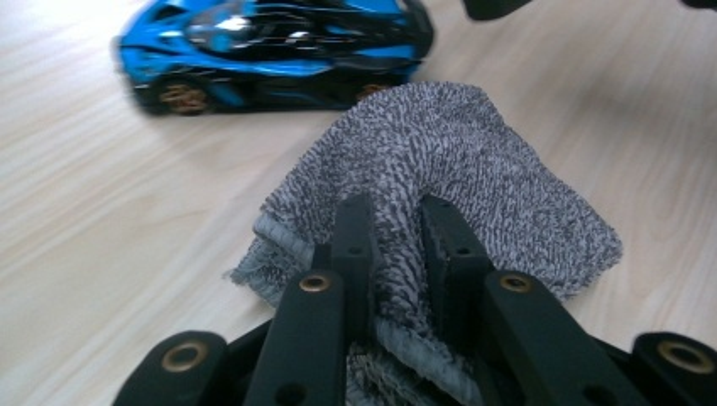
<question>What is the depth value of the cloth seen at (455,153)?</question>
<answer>10.0 cm.</answer>
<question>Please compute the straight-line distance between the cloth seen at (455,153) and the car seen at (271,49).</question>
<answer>10.9 cm.</answer>
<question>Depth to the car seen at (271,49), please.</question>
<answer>16.6 cm.</answer>
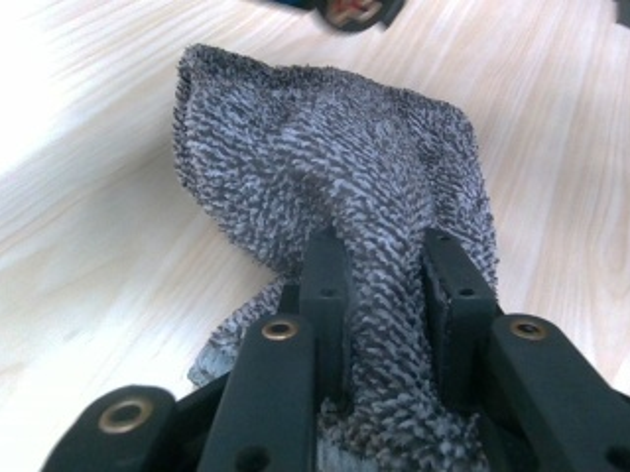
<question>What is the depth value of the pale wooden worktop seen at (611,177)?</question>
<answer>21.6 cm.</answer>
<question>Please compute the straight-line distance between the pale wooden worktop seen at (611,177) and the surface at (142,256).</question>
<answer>22.8 cm.</answer>
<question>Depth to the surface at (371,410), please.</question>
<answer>7.4 cm.</answer>
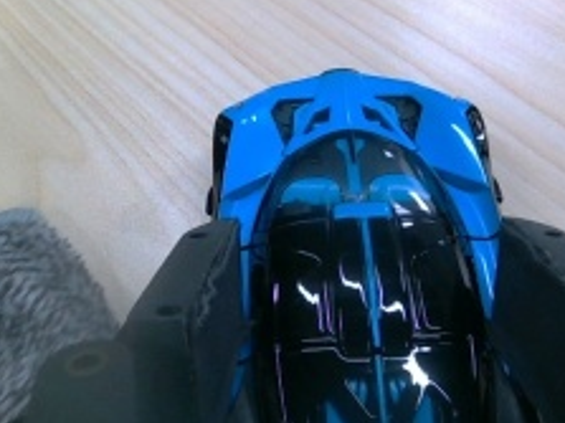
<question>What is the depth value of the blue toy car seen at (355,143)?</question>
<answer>13.1 cm.</answer>
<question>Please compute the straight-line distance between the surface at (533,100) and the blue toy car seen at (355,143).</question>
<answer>7.3 cm.</answer>
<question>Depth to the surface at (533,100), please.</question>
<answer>16.7 cm.</answer>
